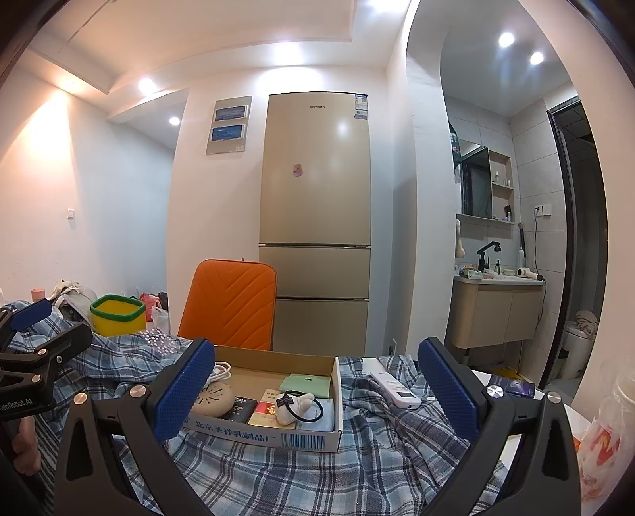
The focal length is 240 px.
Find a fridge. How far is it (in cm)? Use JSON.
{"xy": [316, 160], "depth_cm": 105.7}
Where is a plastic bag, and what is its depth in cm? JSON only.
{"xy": [159, 316], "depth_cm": 209.0}
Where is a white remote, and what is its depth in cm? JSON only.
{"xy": [402, 396], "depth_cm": 28.8}
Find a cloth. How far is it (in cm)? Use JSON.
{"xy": [395, 457], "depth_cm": 19.6}
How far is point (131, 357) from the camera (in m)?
0.309
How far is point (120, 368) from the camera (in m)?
0.265
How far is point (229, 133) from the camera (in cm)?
154.0
